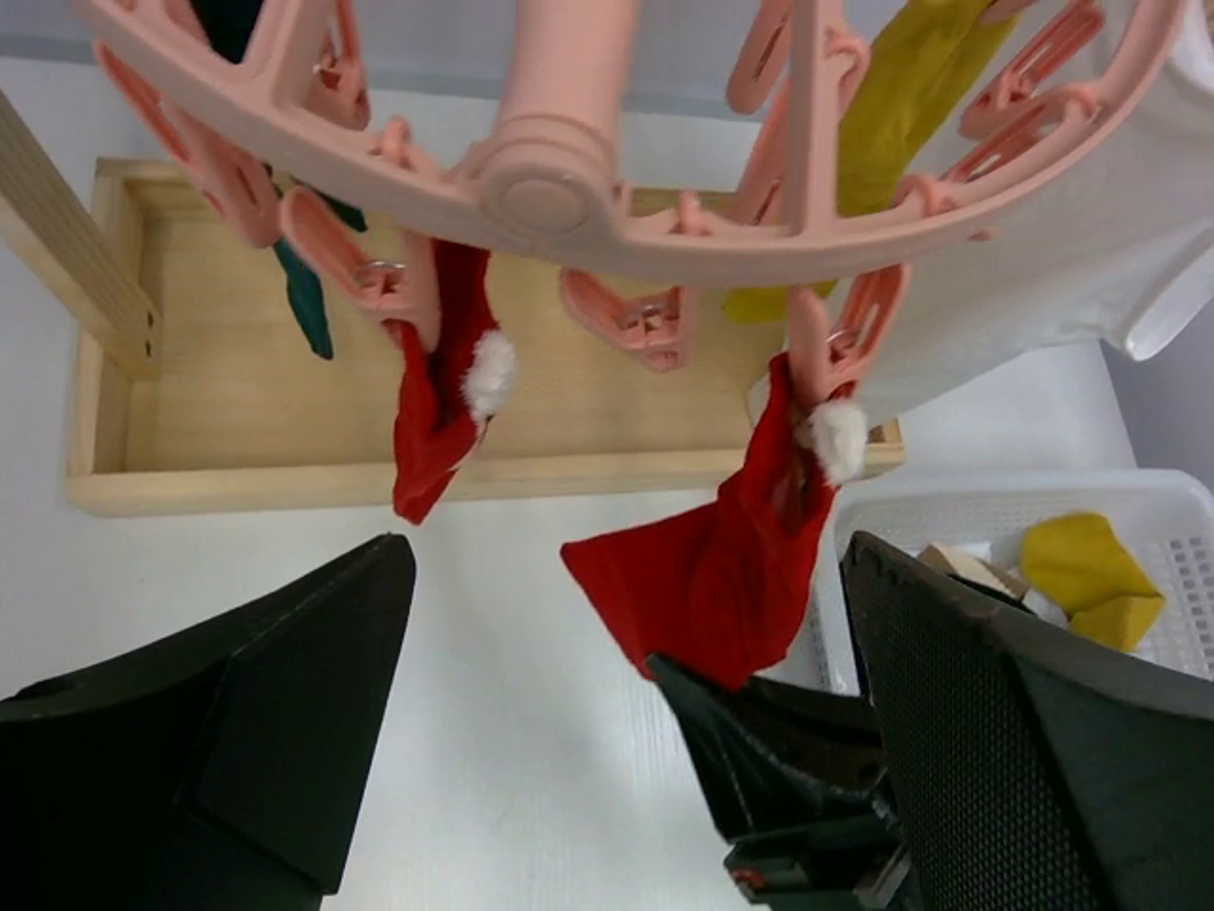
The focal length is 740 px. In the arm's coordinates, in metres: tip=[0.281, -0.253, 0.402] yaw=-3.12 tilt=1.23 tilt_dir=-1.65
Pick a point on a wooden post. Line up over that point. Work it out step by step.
Wooden post: pixel (48, 228)
Spot straight below the gripper: (475, 670)
Gap right in the image ≈ -0.230 m
Gap up in the image ≈ 0.189 m
Image right, in the arm's axes = (cos(yaw), sin(yaw)) = (cos(-3.12), sin(-3.12)) = (-1.000, -0.022)
Image up, in the arm's axes = (-sin(yaw), cos(yaw)) = (0.022, -1.000)
Move = gap right × image right + gap up × image up = -0.230 × (-1.000, -0.022) + 0.189 × (0.022, -1.000) = (0.234, -0.184) m
Target = tip + move = (0.281, -0.253) + (0.234, -0.184) = (0.515, -0.437) m
Length of the move = √(0.234² + (-0.184)²) = 0.298 m
Lined up before moving (within 0.02 m)? 0.298 ≥ 0.02, so no
